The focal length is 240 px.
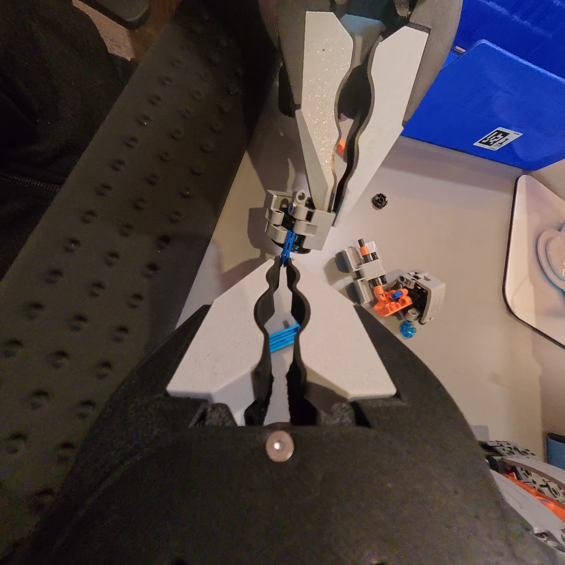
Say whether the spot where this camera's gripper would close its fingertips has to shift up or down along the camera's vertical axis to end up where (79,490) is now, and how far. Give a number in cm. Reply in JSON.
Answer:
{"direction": "down", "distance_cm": 5.5}

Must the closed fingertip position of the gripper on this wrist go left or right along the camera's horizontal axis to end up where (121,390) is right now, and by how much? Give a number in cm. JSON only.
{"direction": "left", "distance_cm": 4.4}

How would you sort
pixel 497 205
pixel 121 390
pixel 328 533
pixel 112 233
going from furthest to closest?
pixel 497 205 → pixel 112 233 → pixel 121 390 → pixel 328 533

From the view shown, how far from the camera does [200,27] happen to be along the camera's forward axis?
21.0 centimetres

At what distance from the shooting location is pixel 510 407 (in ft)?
0.832

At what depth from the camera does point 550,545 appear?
0.358ft

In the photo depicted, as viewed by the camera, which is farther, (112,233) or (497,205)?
(497,205)

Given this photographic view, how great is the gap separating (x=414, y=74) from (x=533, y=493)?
0.876ft

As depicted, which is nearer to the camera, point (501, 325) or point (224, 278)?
point (224, 278)

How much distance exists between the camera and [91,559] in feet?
0.119

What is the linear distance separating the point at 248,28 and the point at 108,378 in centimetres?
32.0

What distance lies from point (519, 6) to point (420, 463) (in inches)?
22.26

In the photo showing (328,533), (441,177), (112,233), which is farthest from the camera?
(441,177)

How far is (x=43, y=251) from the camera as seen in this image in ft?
0.474

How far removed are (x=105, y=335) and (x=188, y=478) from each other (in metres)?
0.134

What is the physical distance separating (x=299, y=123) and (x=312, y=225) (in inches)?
2.19

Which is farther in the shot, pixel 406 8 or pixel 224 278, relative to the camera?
pixel 224 278

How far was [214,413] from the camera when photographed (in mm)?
58

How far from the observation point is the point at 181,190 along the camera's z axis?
17.7 cm

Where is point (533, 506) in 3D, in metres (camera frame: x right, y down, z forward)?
(0.132, 0.118, 0.125)

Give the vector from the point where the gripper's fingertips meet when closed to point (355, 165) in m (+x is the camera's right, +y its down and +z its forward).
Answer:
(0.042, -0.052, -0.016)

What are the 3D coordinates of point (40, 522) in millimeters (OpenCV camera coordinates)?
(-122, 121, 119)

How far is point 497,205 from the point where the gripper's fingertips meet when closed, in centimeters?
34.2

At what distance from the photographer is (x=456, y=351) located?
248 mm

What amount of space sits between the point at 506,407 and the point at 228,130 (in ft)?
1.276

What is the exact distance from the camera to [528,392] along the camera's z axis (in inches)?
10.46

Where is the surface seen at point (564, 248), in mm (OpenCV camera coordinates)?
(383, -46, 322)
